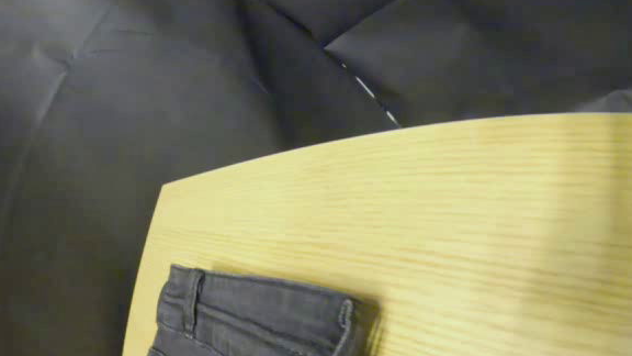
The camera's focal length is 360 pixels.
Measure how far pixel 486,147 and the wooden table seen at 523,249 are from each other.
46 millimeters
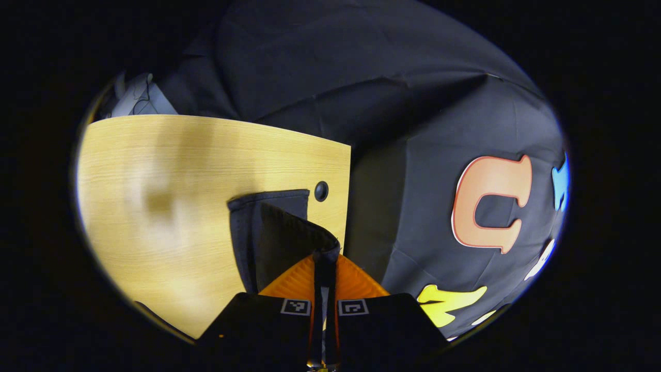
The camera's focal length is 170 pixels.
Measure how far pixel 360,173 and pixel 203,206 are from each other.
427 millimeters
